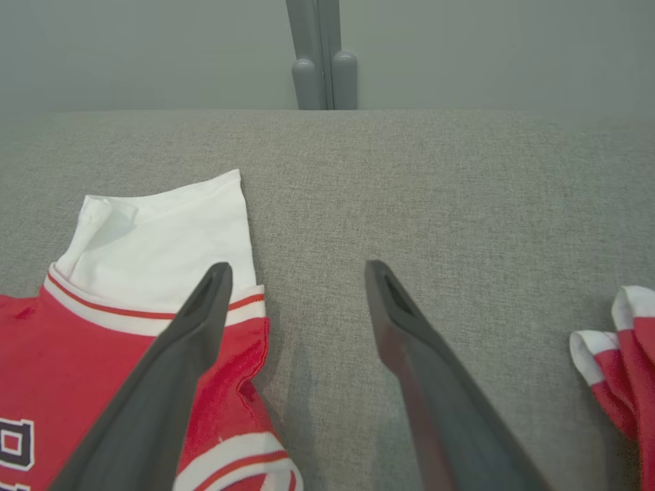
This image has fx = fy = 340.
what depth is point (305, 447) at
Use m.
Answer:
About 0.159 m from the camera.
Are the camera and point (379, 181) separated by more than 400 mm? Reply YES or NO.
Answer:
NO
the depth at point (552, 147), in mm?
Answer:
I'd estimate 243 mm.
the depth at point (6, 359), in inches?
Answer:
Point (6, 359) sits about 7.0 in away.
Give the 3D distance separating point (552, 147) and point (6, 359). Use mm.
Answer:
About 378 mm apart.
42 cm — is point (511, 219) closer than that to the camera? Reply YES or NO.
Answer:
YES
